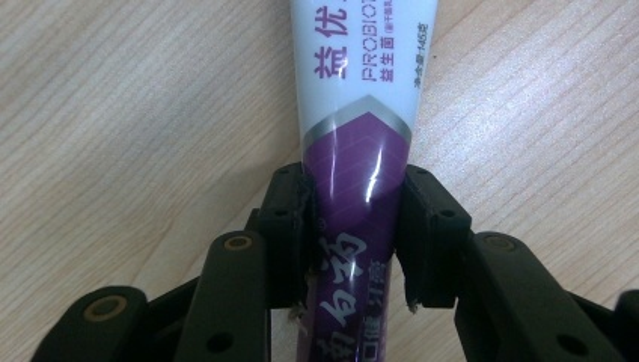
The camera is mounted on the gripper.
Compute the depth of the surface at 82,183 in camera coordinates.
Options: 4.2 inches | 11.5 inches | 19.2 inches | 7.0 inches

4.2 inches

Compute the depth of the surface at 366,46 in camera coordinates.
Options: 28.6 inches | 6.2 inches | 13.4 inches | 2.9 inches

2.9 inches

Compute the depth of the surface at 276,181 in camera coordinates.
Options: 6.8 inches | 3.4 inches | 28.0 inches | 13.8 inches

3.4 inches

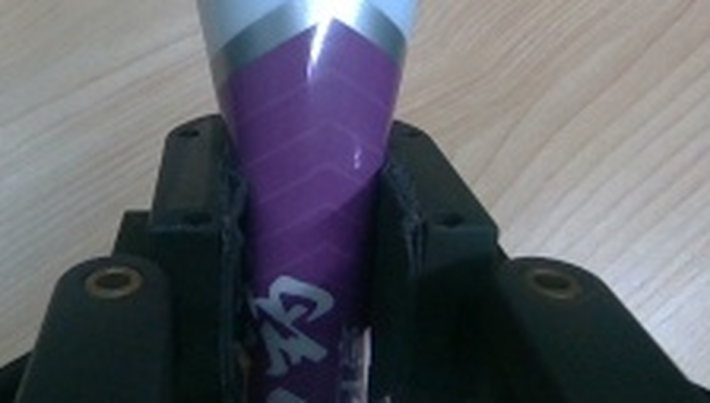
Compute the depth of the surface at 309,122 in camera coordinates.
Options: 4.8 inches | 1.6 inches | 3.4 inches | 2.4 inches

3.4 inches

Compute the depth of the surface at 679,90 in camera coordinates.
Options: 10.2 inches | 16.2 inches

10.2 inches

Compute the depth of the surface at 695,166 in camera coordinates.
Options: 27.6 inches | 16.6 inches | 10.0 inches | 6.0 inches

10.0 inches

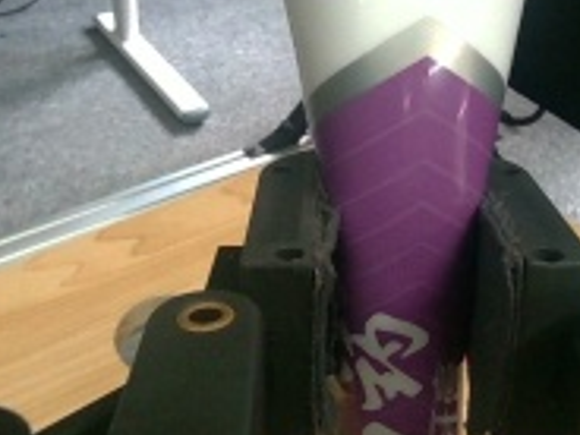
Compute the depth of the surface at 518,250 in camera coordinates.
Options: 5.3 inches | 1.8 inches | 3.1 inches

3.1 inches

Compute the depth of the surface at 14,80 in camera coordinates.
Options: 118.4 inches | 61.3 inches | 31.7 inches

61.3 inches

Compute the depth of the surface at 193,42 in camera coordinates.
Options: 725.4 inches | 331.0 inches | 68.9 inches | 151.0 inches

68.9 inches

